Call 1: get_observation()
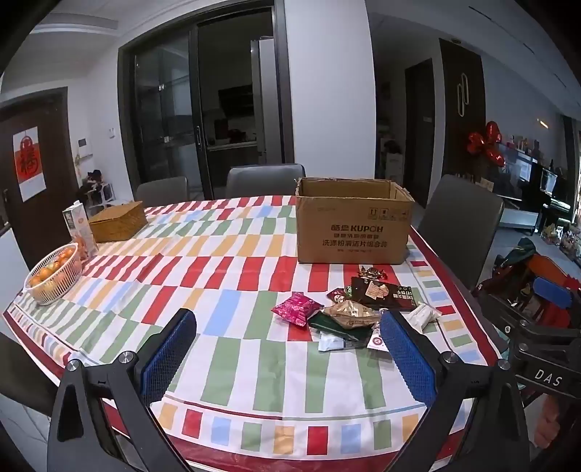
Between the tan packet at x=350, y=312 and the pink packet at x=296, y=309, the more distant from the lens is the pink packet.
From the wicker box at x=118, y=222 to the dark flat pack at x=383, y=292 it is 32.1 inches.
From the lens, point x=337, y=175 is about 61.4 inches away.
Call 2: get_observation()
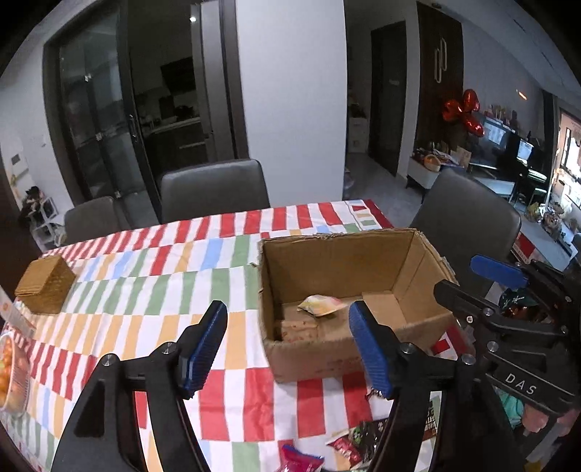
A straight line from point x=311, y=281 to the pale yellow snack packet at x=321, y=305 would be 1.7 inches long.
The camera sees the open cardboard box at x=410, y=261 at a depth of 12.3 inches.
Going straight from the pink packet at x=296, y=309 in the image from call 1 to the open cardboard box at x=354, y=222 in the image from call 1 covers 7.8 inches.
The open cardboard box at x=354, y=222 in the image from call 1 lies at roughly 16.1 inches from the camera.
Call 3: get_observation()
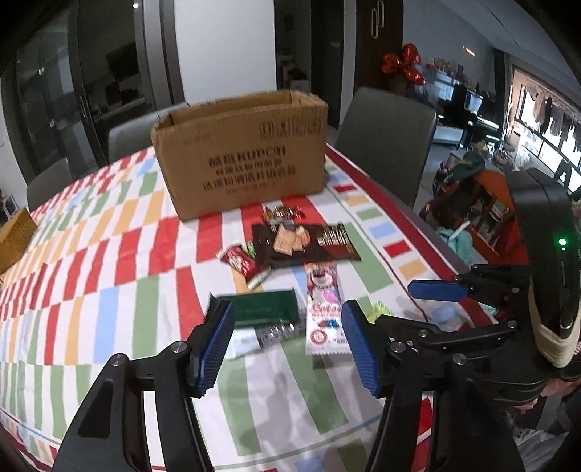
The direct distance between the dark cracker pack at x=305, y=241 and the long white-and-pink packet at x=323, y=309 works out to 3.4 inches.
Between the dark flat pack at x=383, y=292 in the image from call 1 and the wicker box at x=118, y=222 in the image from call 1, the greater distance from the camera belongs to the wicker box.
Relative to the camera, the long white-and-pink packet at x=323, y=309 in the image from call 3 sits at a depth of 7.8 inches.
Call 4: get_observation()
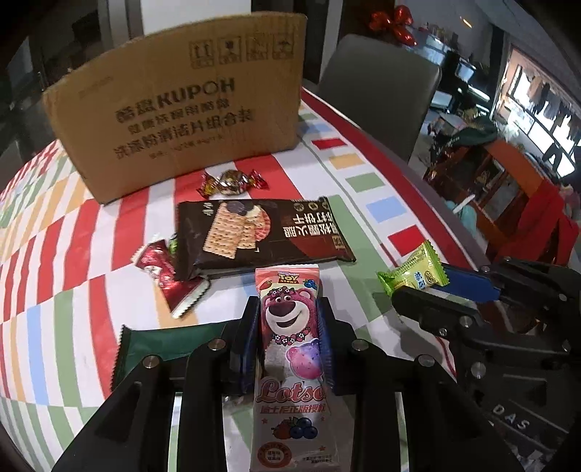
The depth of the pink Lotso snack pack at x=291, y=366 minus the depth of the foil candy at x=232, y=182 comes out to -3.5 inches.
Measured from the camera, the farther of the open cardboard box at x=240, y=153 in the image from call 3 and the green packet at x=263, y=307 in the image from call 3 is the open cardboard box.
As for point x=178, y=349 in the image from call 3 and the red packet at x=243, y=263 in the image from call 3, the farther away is the red packet at x=243, y=263 in the image from call 3.
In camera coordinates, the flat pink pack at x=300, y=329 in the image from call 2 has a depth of 13.0 inches.
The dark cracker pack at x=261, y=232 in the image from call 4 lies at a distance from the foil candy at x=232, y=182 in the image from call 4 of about 2.6 inches.
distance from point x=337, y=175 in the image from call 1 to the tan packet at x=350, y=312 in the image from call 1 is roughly 57.1 inches
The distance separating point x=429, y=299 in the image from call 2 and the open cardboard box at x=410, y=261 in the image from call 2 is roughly 2.7 inches.
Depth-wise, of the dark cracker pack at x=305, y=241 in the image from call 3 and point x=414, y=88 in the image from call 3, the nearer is the dark cracker pack at x=305, y=241 in the image from call 3.
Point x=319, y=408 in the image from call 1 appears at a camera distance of 8.3 inches.
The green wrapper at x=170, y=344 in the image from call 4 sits 4.5 inches from the camera.
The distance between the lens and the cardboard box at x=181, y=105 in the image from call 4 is 5.5 inches.
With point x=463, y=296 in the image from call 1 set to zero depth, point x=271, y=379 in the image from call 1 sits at -3.3 inches.
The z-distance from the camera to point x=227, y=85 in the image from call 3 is 42.9 inches.
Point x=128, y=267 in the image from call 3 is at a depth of 10.3 inches.
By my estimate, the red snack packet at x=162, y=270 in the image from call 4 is 5.3 inches from the camera.
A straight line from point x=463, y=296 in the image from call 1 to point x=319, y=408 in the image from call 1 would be 13.8 inches long.
